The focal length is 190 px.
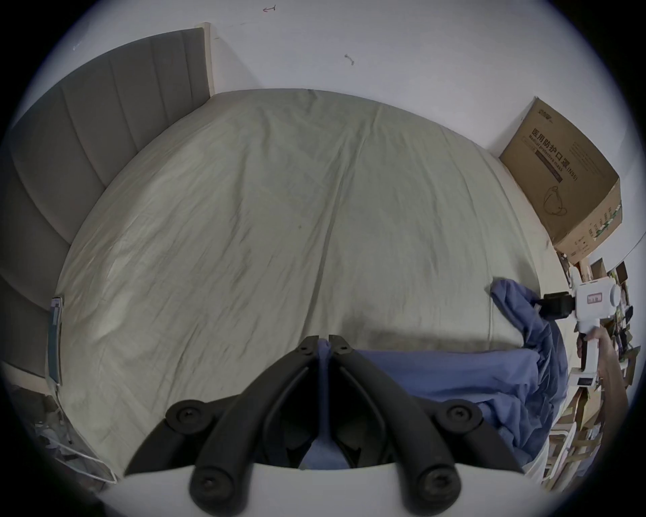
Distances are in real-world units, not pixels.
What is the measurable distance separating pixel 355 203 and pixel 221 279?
7.80 inches

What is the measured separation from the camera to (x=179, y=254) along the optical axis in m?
0.189

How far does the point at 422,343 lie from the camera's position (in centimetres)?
17.7

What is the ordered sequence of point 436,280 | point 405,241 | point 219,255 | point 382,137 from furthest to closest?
point 382,137 > point 405,241 > point 436,280 > point 219,255

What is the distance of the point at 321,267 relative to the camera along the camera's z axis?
0.206 meters

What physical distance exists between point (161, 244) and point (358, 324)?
10.22 inches

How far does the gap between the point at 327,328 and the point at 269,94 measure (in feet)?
2.541

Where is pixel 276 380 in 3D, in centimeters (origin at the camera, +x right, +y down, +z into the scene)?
(-1.9, 4.9, 6.6)

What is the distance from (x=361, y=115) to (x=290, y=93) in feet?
0.989

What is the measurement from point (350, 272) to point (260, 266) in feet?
0.318

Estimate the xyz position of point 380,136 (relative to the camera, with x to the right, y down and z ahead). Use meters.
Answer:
(0.140, -0.300, 0.393)

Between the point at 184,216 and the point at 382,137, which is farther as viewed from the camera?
the point at 382,137

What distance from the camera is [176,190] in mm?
238

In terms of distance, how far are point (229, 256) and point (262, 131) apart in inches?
12.10

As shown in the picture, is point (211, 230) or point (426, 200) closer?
point (211, 230)

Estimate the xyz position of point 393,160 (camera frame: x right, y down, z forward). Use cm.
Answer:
(14.2, -20.0, 33.9)

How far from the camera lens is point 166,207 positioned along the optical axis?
220 mm

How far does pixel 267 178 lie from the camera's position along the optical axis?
0.264 m

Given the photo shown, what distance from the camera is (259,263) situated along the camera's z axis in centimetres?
19.8

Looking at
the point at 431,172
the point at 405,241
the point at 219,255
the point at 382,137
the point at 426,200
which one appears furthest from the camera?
the point at 382,137

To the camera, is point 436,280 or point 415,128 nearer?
point 436,280

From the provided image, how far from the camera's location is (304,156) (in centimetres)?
30.4

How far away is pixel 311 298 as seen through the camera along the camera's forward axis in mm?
188
